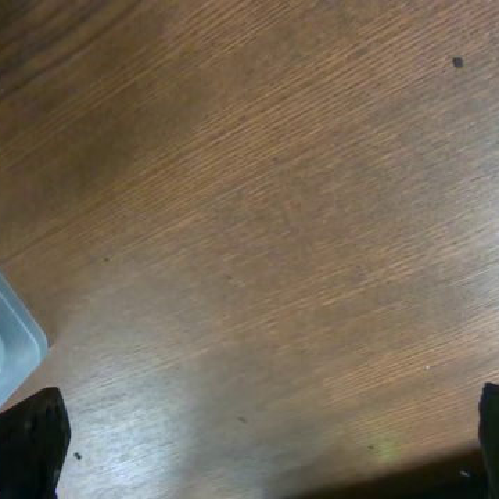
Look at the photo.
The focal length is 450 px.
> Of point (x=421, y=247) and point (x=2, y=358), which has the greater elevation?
point (x=2, y=358)
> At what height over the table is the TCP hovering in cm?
15.4 centimeters
